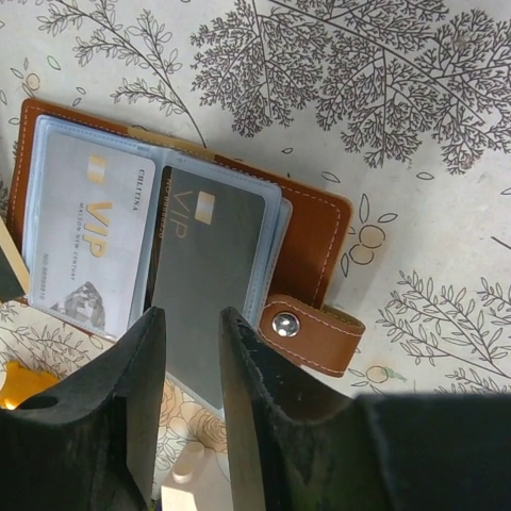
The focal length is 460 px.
the light grey VIP card at (97, 178) side-to-side offset from the gripper axis: left: 41 millimetres
fingertip approach offset of the dark VIP card at (210, 212): 42 millimetres
left/right shift for the dark VIP card at (210, 212): right: 7 millimetres
